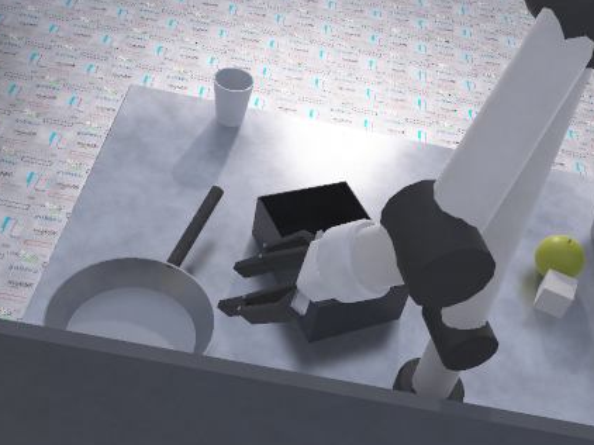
How far is the block near (555, 293) from me, looking through this camera? Reply in plain English. -> The image puts the block near (555, 293) at a depth of 1.3 m.
The cup near (232, 100) or the pan near (141, 297), farther from camera? Reply in plain English. -> Out of the cup near (232, 100) and the pan near (141, 297), the one further from the camera is the cup.
Could you check which is nearer to the camera, the spot at pixel (203, 292) or the spot at pixel (103, 133)? Reply in plain English. -> Out of the spot at pixel (203, 292) and the spot at pixel (103, 133), closest to the camera is the spot at pixel (203, 292).
depth of the spot at pixel (455, 227)
Reply in plain English. -> The z-distance from the camera to the spot at pixel (455, 227) is 0.6 m.
